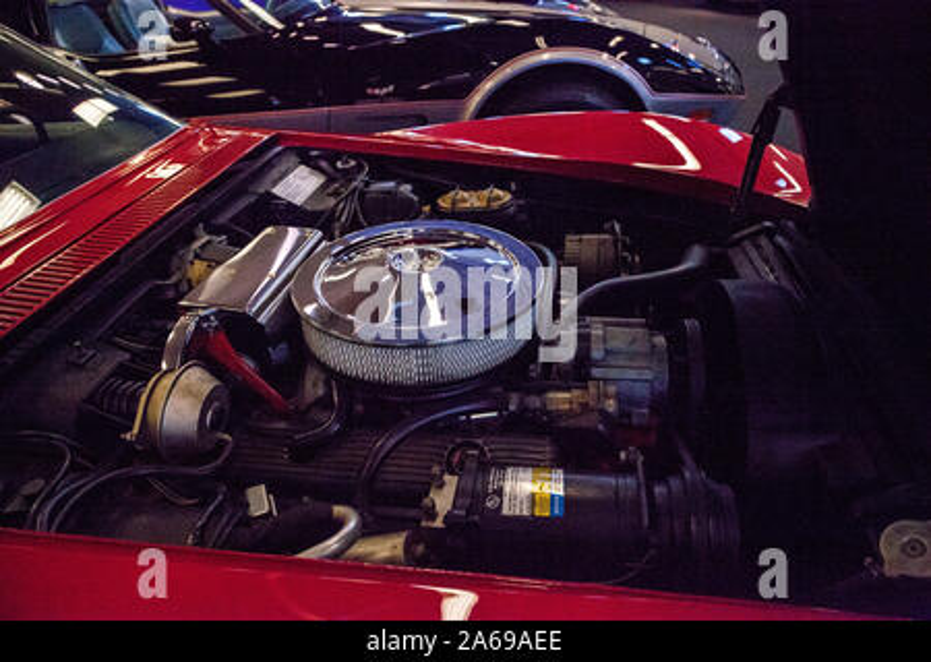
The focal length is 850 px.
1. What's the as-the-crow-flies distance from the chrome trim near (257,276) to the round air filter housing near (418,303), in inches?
11.3 in
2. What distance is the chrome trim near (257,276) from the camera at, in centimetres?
133.3 cm
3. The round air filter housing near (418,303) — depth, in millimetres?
1220 mm
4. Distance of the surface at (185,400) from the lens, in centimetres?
112.0 cm
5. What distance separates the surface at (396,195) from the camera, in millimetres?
1688 mm
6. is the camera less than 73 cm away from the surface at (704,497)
No
